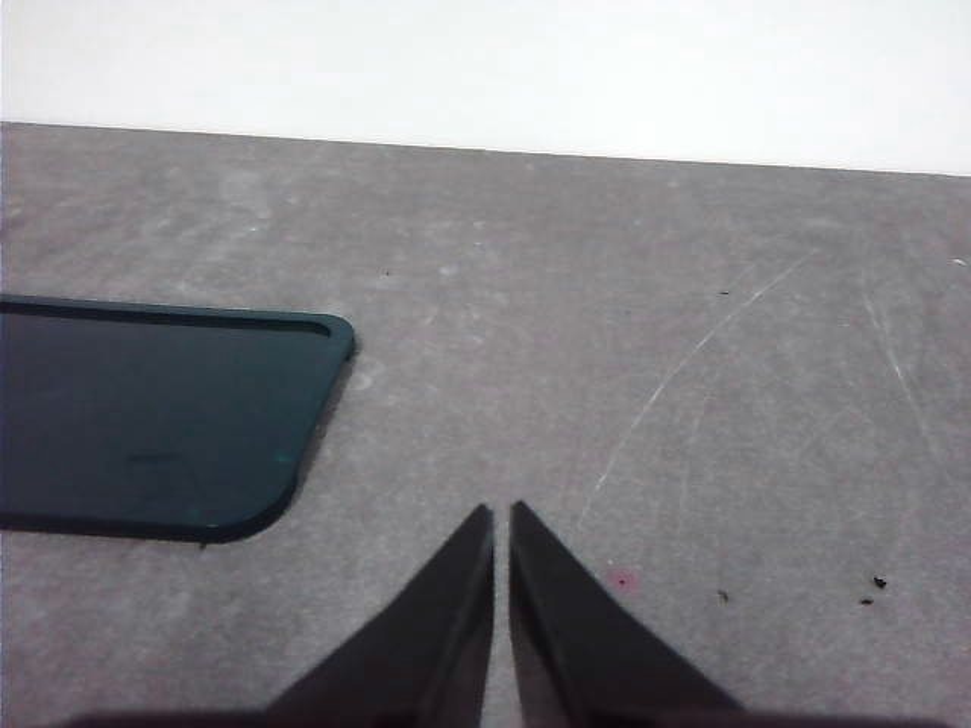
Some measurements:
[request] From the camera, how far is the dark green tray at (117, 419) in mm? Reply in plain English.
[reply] About 316 millimeters from the camera.
